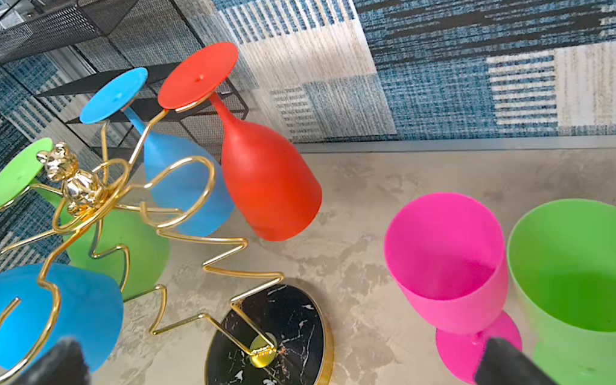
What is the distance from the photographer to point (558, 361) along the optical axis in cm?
38.9

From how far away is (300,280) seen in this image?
54.9 cm

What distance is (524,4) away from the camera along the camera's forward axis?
1.431 ft

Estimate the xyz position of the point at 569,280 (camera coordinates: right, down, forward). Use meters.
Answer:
(0.193, 0.059, 0.329)

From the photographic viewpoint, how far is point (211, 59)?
321 millimetres

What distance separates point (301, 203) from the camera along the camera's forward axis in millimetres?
387

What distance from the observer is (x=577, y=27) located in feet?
1.434

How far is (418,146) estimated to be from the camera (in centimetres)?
61.5

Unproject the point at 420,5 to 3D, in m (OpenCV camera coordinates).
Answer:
(0.134, -0.211, 0.476)

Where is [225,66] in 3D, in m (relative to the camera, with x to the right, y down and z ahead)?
(-0.064, -0.091, 0.302)

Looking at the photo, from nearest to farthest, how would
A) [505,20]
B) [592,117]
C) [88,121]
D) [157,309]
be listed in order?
[88,121], [505,20], [592,117], [157,309]

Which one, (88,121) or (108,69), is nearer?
(88,121)

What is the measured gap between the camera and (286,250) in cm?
58.8

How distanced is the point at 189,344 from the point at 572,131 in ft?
1.828

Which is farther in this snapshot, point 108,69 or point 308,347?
point 108,69

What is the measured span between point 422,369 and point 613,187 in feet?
0.888

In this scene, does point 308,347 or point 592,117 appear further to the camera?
point 592,117

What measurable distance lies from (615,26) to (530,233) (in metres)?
0.275

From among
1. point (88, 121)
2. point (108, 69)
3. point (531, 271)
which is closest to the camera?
point (531, 271)

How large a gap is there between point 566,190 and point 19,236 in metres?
0.905

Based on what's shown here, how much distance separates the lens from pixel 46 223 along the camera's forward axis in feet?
2.681

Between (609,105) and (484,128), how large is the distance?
0.456 feet

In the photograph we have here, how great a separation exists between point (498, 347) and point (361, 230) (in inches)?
18.18
